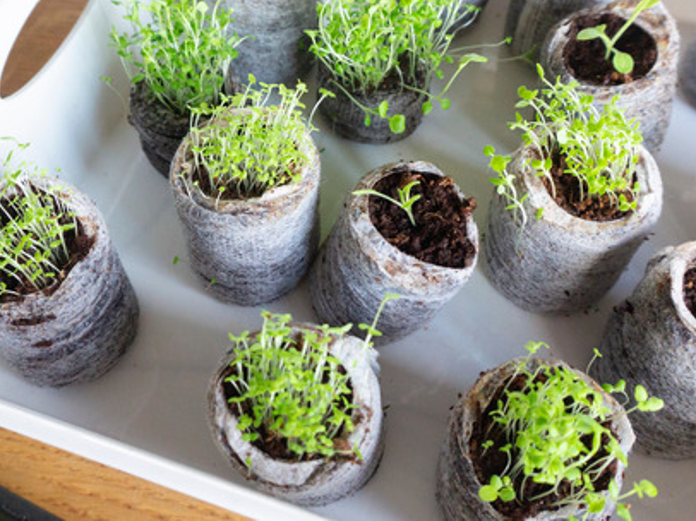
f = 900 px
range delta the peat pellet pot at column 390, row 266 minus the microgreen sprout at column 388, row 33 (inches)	-2
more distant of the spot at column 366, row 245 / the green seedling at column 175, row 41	green seedling at column 175, row 41
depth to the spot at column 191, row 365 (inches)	10
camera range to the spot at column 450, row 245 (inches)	8
